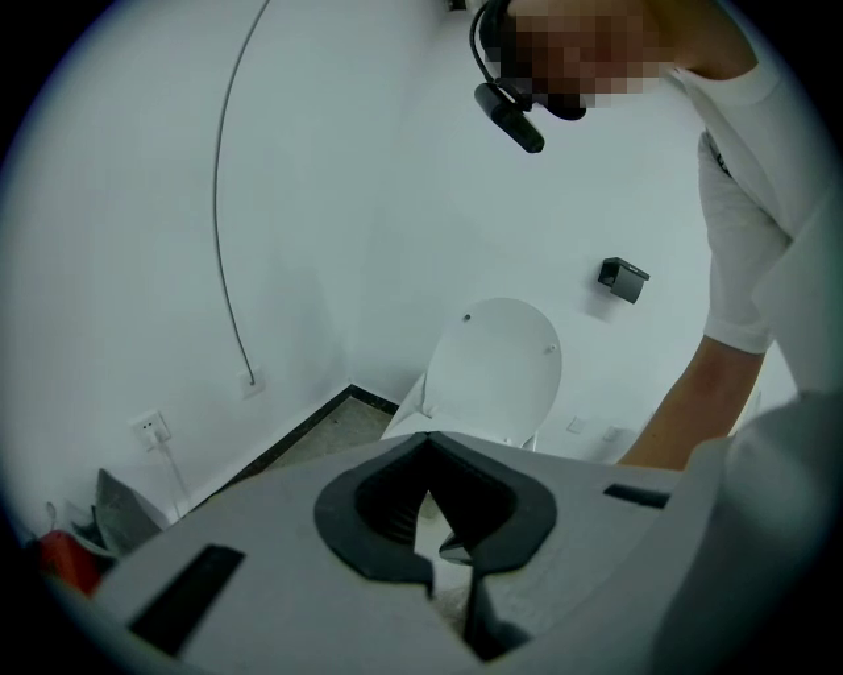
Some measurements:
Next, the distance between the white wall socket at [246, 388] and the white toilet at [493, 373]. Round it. 0.78 m.
